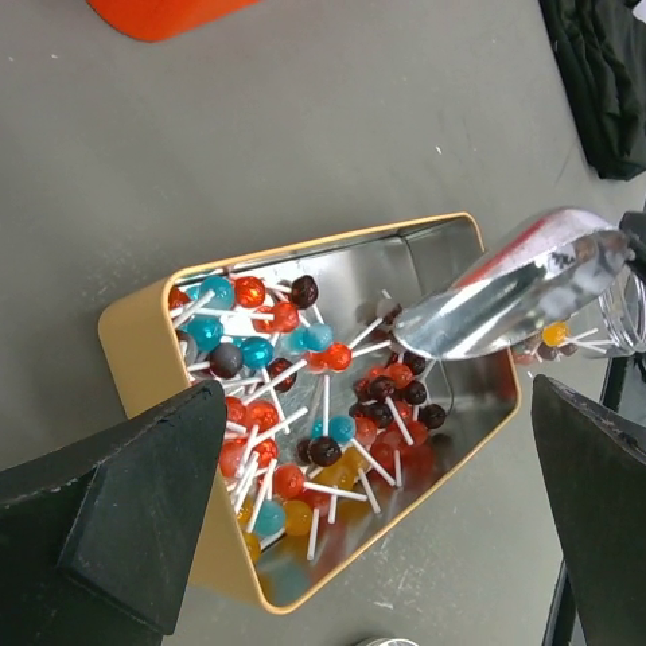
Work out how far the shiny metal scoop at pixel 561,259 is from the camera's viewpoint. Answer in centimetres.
roughly 22.2 cm
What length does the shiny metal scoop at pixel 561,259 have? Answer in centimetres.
roughly 9.9 cm
